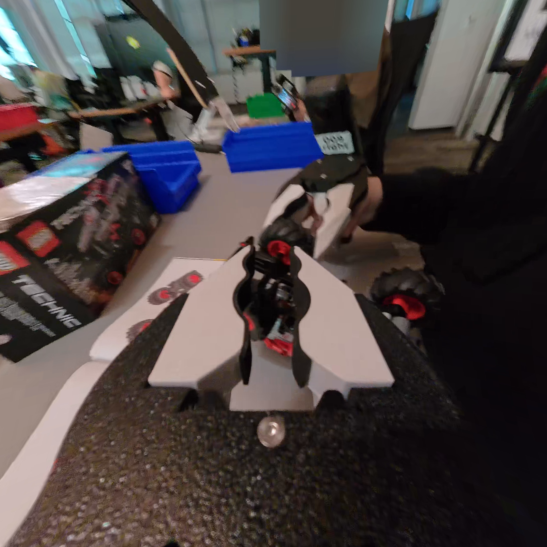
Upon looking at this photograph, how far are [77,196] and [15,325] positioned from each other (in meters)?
0.163

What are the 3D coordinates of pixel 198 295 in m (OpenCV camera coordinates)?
(-0.031, 0.009, 0.095)

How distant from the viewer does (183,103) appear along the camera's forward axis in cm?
356.0

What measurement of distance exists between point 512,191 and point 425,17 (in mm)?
1107

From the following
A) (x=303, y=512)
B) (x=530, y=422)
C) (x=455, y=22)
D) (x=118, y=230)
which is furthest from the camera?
(x=455, y=22)

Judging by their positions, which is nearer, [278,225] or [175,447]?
[175,447]

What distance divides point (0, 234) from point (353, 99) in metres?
1.042

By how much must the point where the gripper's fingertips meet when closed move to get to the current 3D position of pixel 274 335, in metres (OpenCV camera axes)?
(0.001, 0.070, 0.055)

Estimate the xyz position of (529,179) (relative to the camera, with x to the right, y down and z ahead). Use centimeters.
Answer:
(19.5, -7.2, 17.5)

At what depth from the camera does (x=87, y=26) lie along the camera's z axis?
192.05 inches

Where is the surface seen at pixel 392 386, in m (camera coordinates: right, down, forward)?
(0.033, 0.031, 0.063)

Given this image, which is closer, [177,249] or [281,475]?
[281,475]

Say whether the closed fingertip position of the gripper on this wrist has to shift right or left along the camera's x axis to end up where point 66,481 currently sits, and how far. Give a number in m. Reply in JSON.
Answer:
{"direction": "left", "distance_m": 0.041}

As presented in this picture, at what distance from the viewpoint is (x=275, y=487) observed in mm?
42

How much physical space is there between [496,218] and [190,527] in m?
0.284

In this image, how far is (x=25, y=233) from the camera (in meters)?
0.230

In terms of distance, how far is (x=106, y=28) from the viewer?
388.6 cm

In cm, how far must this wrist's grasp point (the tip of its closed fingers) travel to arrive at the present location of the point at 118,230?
32.5

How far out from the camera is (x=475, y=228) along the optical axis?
0.745 ft

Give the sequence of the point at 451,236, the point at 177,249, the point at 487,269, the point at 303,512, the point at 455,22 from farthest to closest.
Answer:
the point at 455,22 > the point at 177,249 > the point at 451,236 > the point at 487,269 > the point at 303,512

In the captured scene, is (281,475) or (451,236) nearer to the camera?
(281,475)

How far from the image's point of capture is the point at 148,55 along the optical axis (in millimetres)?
4474

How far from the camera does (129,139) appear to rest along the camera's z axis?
340.6 cm

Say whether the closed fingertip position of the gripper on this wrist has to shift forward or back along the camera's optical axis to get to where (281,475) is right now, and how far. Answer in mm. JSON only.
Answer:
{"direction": "back", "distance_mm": 109}

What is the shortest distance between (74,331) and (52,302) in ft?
0.168

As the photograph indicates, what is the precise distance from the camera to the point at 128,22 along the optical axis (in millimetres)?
4275

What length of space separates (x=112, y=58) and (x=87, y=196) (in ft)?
20.867
